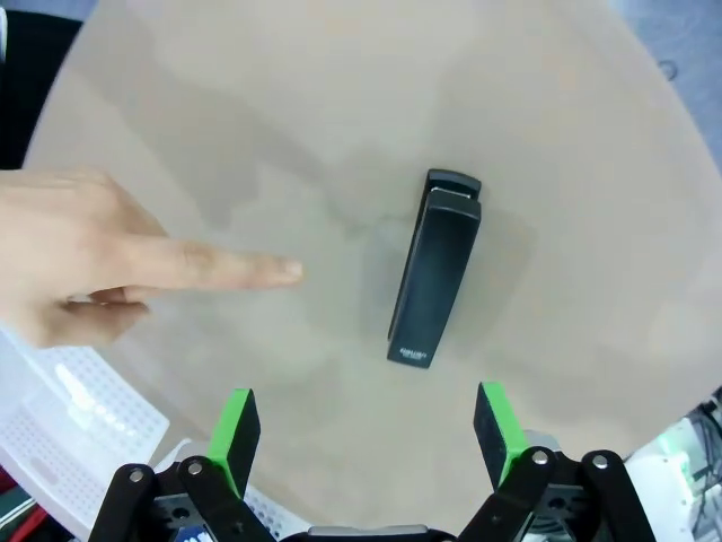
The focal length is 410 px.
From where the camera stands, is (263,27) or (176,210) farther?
(176,210)

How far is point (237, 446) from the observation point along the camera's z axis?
0.106 m

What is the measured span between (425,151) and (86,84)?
0.864 feet

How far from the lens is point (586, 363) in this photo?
26.9cm

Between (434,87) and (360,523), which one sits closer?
(434,87)

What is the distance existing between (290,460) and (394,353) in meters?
0.187

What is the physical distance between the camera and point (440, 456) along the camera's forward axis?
0.326m

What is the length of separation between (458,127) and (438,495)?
12.57 inches

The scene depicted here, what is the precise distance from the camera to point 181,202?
0.269 meters

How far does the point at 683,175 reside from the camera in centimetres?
20.4

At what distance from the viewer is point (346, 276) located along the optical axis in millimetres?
272

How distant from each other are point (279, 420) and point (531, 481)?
287mm

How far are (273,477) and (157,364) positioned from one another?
0.525ft

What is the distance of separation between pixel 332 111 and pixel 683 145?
22.9 centimetres

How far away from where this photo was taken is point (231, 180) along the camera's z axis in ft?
0.843

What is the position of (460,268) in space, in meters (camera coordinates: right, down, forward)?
(0.051, -0.005, 0.208)

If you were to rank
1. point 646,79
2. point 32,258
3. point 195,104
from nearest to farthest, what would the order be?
point 32,258 < point 646,79 < point 195,104

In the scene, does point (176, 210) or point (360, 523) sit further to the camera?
point (360, 523)

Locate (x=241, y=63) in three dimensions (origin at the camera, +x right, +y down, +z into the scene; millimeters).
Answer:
(-75, -134, 225)

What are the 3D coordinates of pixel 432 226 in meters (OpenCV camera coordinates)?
(0.035, -0.026, 0.198)

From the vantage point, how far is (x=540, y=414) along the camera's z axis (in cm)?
29.3

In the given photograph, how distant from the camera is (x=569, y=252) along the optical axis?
240 mm

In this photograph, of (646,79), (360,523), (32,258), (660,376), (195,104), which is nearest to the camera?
(32,258)
